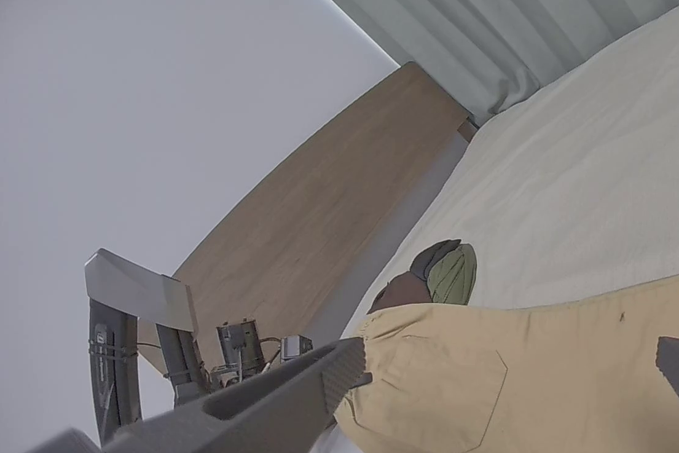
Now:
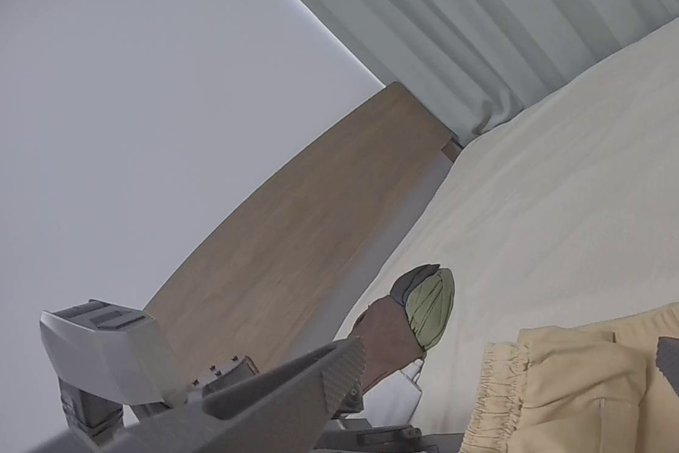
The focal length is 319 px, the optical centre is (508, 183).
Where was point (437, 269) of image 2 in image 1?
[458, 244]
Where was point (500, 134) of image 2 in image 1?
[517, 113]
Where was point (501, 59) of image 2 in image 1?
[517, 38]
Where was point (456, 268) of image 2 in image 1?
[477, 243]
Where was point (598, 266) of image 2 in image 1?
[627, 236]
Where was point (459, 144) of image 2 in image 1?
[475, 123]
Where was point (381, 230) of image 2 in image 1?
[398, 209]
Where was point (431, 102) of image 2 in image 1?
[446, 82]
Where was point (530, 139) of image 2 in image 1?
[549, 116]
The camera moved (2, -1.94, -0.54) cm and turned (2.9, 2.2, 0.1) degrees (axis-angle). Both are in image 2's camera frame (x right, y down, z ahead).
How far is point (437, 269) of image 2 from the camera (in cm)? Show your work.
Match in image 1: (458, 244)
Lens distortion: small
With the camera's turn undone = (458, 244) rotated by (-2.9, -2.2, -0.1) degrees = (445, 261)
Parallax in x = 445 - 437 = 8 px, too small to triangulate
Depth ≈ 65.1 cm
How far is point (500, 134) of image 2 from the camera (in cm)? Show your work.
Match in image 1: (517, 113)
Lens distortion: small
With the camera's turn undone = (517, 113) rotated by (-2.9, -2.2, -0.1) degrees = (505, 130)
Parallax in x = 505 - 500 = 5 px, too small to triangulate
Depth ≈ 124.5 cm
